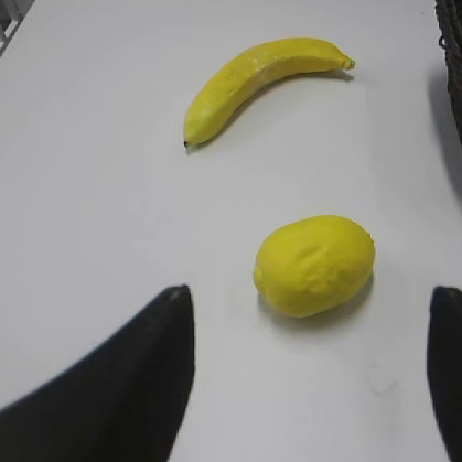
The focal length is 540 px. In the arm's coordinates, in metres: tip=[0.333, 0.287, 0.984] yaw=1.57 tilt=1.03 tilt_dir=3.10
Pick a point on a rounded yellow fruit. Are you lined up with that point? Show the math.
Rounded yellow fruit: at (312, 264)
Spot straight below the gripper: below the picture
Error right in the picture ≈ 0.016 m
Error up in the picture ≈ 0.118 m
Picture right, in the arm's axes = (cos(yaw), sin(yaw)) = (cos(1.57), sin(1.57)) = (0.001, 1.000)
Picture up, in the arm's axes = (-sin(yaw), cos(yaw)) = (-1.000, 0.001)
Move = error right · picture right + error up · picture up = 0.016 · (0.001, 1.000) + 0.118 · (-1.000, 0.001) = (-0.118, 0.016) m
Target = tip + move = (0.333, 0.287) + (-0.118, 0.016) = (0.215, 0.303) m
Distance to move = √((-0.118)² + 0.016²) = 0.119 m
Lined up (within 0.02 m)? 0.119 ≥ 0.02, so no
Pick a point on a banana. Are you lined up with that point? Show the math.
Banana: at (259, 82)
Spot straight below the gripper: below the picture
Error right in the picture ≈ -0.028 m
Error up in the picture ≈ 0.331 m
Picture right, in the arm's axes = (cos(yaw), sin(yaw)) = (cos(1.57), sin(1.57)) = (0.001, 1.000)
Picture up, in the arm's axes = (-sin(yaw), cos(yaw)) = (-1.000, 0.001)
Move = error right · picture right + error up · picture up = -0.028 · (0.001, 1.000) + 0.331 · (-1.000, 0.001) = (-0.331, -0.028) m
Target = tip + move = (0.333, 0.287) + (-0.331, -0.028) = (0.002, 0.259) m
Distance to move = √((-0.331)² + (-0.028)²) = 0.332 m
Lined up (within 0.02 m)? 0.332 ≥ 0.02, so no
